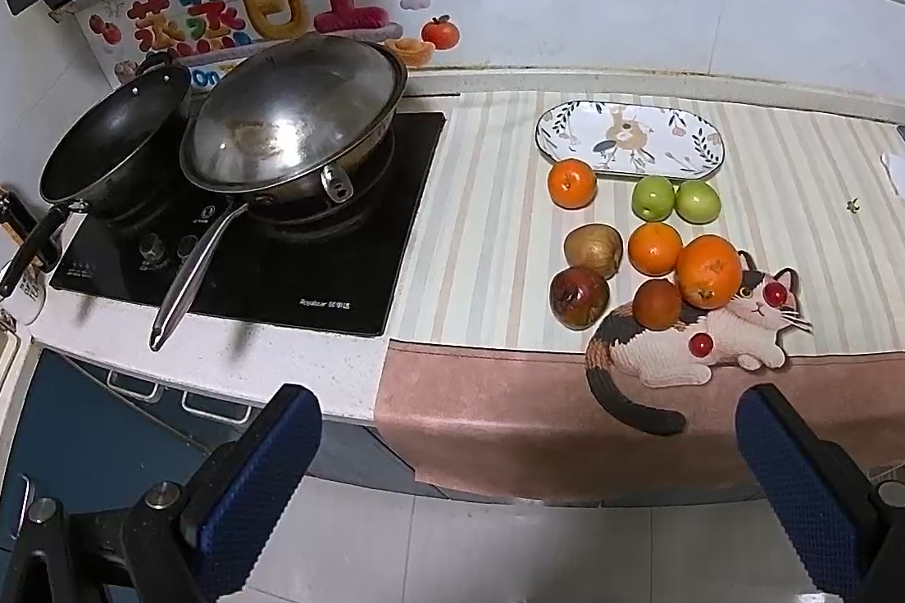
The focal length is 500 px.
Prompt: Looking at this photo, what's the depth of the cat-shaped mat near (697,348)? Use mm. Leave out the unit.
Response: 493

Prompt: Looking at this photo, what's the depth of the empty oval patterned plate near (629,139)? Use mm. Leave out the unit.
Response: 699

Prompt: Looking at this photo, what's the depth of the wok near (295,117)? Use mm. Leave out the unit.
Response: 489

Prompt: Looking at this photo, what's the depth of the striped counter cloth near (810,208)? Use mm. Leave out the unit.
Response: 615

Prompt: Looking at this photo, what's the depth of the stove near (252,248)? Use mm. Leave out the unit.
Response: 603

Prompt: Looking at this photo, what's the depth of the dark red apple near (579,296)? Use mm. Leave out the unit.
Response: 489

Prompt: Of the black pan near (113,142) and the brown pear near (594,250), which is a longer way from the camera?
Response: black pan

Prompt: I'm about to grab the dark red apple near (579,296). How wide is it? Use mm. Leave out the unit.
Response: 62

